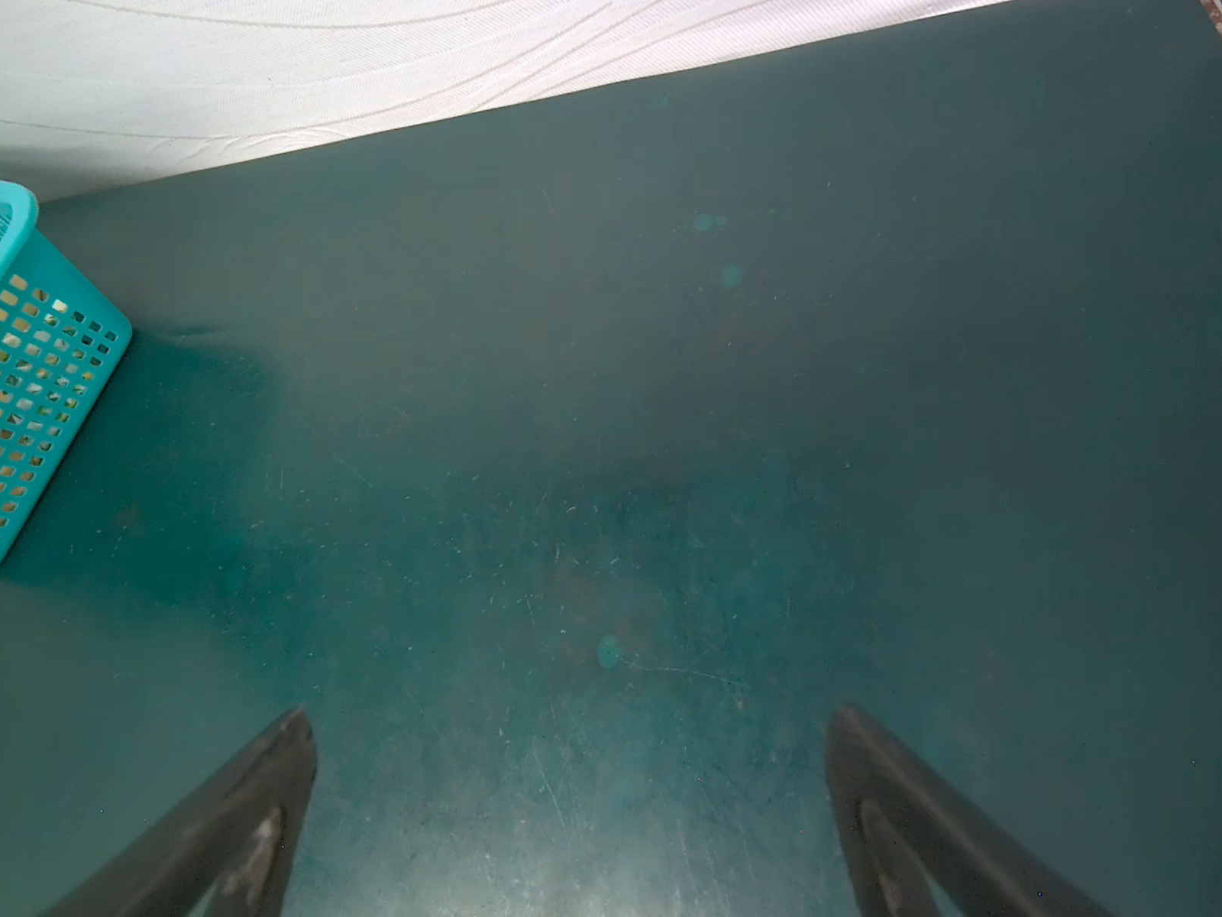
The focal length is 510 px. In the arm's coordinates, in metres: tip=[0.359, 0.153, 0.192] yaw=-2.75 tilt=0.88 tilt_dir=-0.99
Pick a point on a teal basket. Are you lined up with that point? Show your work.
Teal basket: pixel (51, 322)
Spot straight below the gripper: (641, 694)
Gap right in the image ~ -0.378 m
Gap up in the image ~ 0.219 m
Image right, in the arm's axes = (cos(yaw), sin(yaw)) = (cos(-2.75), sin(-2.75)) = (-0.924, -0.382)
Image up, in the arm's axes = (-sin(yaw), cos(yaw)) = (0.382, -0.924)
Move = gap right * image right + gap up * image up = -0.378 * (-0.924, -0.382) + 0.219 * (0.382, -0.924) = (0.433, -0.058) m
Target = tip + move = (0.359, 0.153) + (0.433, -0.058) = (0.792, 0.095) m
Length of the move = sqrt(0.433**2 + (-0.058)**2) = 0.437 m
Lined up (within 0.02 m)? 0.437 >= 0.02, so no
